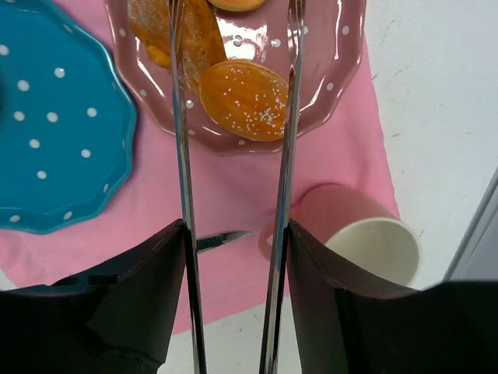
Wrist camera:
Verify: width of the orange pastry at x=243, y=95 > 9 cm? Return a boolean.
false
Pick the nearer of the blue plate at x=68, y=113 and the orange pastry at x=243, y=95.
Should be the orange pastry.
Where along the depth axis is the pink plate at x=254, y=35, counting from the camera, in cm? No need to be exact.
Estimated at 24 cm.
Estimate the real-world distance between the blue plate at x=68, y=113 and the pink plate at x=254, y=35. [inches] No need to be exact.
Somewhere around 7 in.
